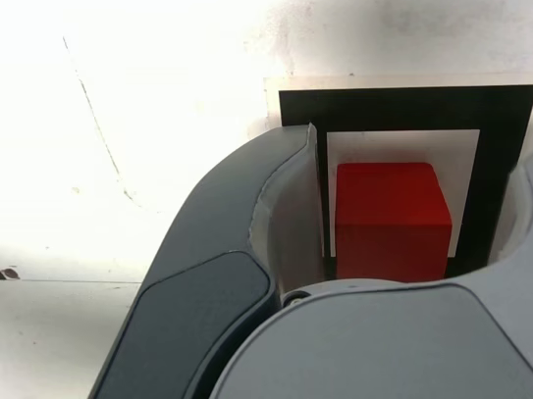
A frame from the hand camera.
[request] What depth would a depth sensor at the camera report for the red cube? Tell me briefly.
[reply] 0.126 m or so.
